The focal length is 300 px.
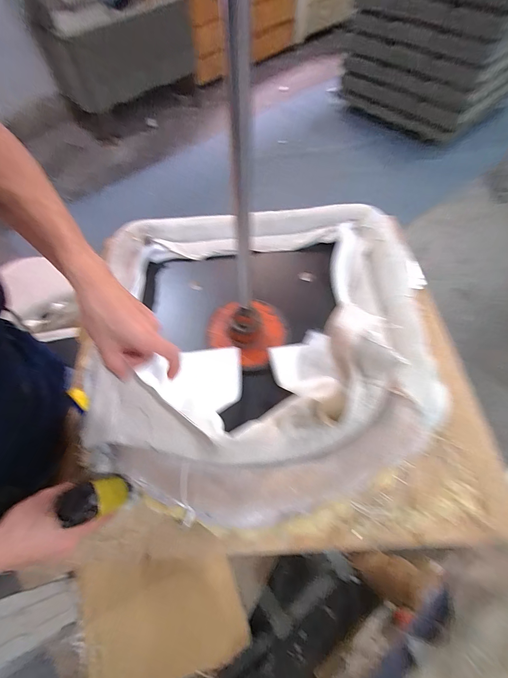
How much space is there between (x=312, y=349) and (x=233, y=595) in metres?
1.002

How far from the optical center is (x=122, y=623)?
0.925m

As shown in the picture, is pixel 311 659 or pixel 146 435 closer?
pixel 146 435

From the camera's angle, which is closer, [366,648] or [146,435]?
[146,435]

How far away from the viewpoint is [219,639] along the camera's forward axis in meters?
0.906

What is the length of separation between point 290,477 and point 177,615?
0.995m

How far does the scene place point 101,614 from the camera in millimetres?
933

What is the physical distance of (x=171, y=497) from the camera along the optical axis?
0.382 metres

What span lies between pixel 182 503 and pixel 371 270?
521 mm

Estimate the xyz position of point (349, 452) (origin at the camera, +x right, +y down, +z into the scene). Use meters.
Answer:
(0.129, 0.157, 0.406)

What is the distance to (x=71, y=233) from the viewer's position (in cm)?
32.0

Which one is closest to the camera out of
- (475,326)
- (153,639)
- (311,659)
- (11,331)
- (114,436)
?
(114,436)

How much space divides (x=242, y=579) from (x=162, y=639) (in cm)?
32.0

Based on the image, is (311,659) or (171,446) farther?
(311,659)

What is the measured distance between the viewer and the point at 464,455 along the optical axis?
48.2cm

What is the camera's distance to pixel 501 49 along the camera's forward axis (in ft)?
6.480

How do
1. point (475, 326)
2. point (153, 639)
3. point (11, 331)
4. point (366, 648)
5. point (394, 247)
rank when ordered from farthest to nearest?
1. point (475, 326)
2. point (366, 648)
3. point (153, 639)
4. point (394, 247)
5. point (11, 331)

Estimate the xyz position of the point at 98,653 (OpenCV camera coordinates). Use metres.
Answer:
(-0.515, 1.036, 0.877)

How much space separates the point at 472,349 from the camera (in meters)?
1.705

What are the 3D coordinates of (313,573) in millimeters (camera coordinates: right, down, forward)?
(248, 989, 1198)

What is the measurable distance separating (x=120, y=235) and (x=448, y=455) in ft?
2.430

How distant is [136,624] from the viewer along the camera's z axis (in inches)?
36.45

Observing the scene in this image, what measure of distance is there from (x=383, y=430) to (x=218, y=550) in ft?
3.044
